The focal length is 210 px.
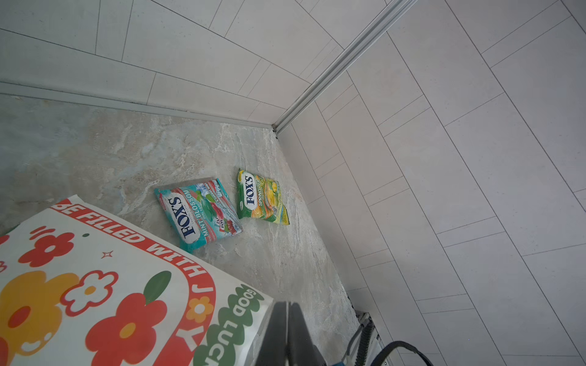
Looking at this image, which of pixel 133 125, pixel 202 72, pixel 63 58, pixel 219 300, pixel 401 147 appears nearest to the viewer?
pixel 219 300

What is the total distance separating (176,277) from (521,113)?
0.699 meters

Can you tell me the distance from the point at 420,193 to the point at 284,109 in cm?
52.8

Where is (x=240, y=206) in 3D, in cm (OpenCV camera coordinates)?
(-11.2, 3.0, 52.8)

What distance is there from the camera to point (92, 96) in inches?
16.16

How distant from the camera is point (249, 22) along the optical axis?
42.5 centimetres

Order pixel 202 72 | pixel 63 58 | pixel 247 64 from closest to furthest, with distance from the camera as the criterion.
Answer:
pixel 63 58
pixel 202 72
pixel 247 64

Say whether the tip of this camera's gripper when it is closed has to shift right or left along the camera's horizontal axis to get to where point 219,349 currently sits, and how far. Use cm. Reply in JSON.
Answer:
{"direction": "left", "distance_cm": 4.2}

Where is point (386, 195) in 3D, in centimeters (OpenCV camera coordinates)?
(31.7, 0.5, 62.8)

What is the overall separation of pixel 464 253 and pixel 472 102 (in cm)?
35.0

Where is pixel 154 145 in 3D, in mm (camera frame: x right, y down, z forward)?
(-279, -100, 441)

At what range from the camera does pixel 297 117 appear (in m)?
0.787

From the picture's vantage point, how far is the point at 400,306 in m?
0.645

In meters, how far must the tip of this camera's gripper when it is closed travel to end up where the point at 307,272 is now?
0.537

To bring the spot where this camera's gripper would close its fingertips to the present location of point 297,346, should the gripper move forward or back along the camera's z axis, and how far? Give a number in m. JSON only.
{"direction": "back", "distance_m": 0.032}

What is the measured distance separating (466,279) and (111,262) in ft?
2.424

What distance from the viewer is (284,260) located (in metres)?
0.562

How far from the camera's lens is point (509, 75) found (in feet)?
1.460

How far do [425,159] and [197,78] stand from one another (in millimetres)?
620

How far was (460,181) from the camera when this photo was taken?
51.6 centimetres

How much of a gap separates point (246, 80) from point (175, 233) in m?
0.411

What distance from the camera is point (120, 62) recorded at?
1.258ft

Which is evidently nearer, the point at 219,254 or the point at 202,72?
the point at 219,254

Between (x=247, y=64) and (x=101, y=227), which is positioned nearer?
(x=101, y=227)

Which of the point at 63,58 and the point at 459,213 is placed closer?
the point at 63,58

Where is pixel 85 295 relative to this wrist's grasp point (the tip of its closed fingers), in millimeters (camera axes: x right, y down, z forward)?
(-144, 17, 54)

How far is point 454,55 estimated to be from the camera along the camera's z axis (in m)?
0.493
